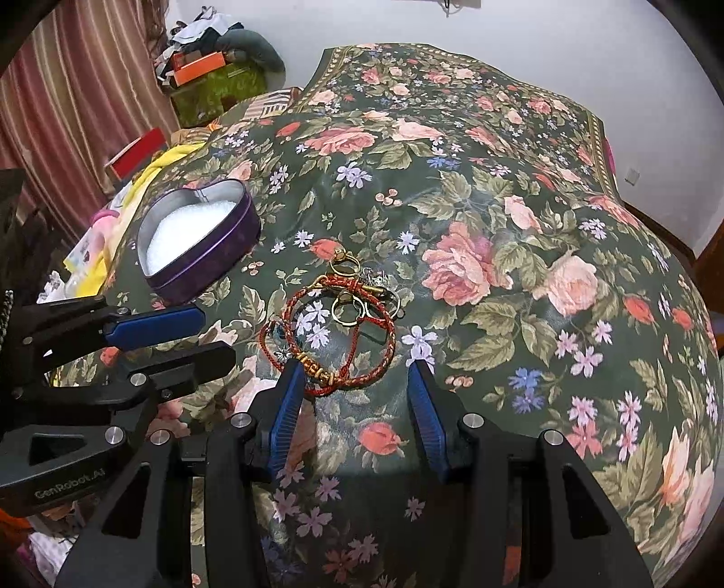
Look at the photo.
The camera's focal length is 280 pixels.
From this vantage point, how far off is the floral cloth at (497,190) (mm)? Its depth is about 170 millimetres.
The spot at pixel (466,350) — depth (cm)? 13.6 centimetres or so.
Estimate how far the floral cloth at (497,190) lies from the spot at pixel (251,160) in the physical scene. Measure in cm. Estimated: 23.7 centimetres.
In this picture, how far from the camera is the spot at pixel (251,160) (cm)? The depth is 25.5 centimetres.
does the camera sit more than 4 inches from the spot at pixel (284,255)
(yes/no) yes
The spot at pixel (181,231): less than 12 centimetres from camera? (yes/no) no
